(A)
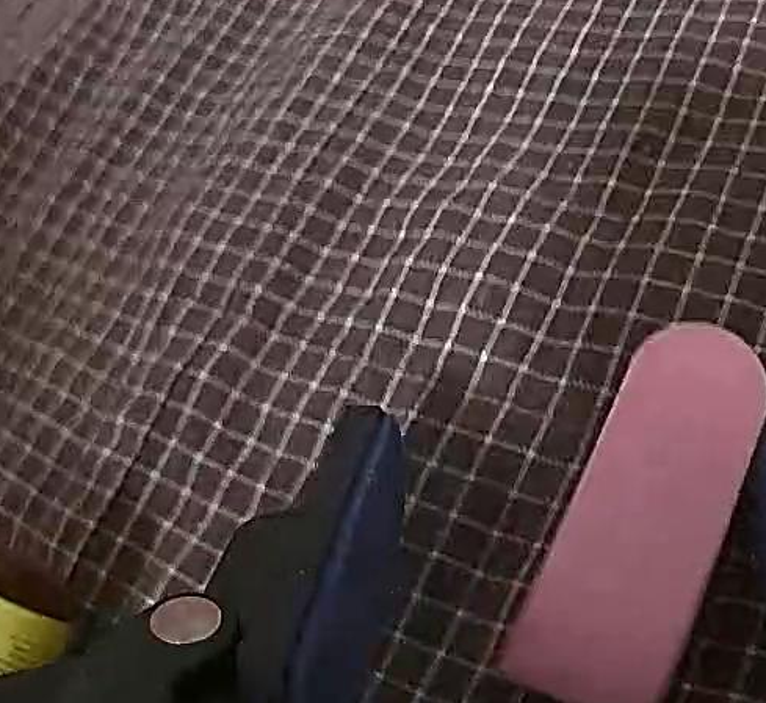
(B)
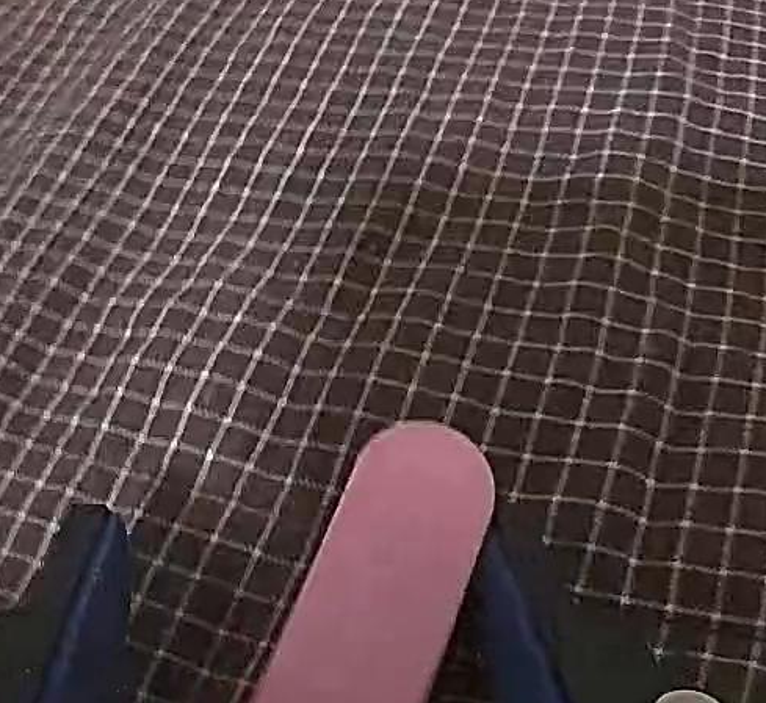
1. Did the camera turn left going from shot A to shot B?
no
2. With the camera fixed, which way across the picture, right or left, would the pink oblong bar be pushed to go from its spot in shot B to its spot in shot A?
right
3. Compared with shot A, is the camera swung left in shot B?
no
